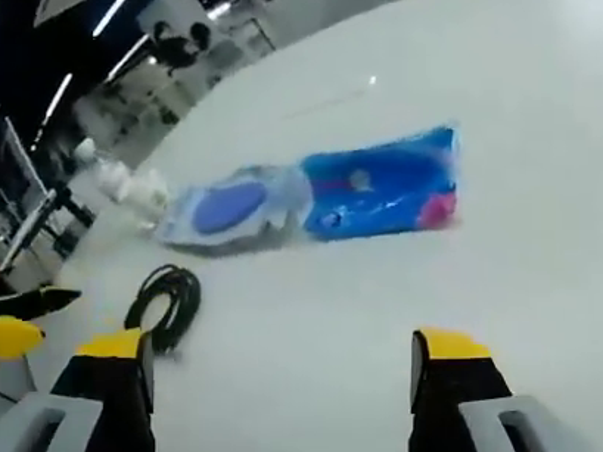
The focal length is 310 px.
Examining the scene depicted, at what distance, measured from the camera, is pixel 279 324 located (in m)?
0.22

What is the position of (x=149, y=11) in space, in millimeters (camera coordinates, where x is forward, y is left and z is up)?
(3125, 2043, 2913)

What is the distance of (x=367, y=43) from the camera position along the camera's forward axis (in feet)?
1.80

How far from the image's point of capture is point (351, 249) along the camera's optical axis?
0.23 m

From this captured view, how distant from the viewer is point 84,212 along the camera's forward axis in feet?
2.69

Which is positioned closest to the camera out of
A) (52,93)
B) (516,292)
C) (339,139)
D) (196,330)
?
(516,292)

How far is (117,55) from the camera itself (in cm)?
365.1

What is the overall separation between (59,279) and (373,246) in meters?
0.74

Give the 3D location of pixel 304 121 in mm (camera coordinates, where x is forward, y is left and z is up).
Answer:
(436, -6, 152)

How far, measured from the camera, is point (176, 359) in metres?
0.24

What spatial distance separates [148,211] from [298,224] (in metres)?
0.24

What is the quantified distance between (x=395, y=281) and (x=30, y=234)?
82.0 centimetres

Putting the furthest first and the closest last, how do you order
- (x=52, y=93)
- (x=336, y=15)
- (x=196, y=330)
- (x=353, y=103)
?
1. (x=52, y=93)
2. (x=336, y=15)
3. (x=353, y=103)
4. (x=196, y=330)

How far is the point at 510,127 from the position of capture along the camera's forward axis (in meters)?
0.22

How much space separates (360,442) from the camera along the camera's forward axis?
0.444ft

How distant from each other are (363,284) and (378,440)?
0.10 metres

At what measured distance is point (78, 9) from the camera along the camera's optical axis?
2647mm

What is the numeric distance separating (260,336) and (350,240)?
3.93 inches

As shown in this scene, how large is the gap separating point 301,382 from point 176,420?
0.11m

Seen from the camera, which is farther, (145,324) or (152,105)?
(152,105)

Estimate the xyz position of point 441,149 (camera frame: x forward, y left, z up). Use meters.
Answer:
(0.210, -0.105, 0.054)

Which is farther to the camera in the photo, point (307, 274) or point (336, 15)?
point (336, 15)

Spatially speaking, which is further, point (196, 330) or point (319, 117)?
point (319, 117)
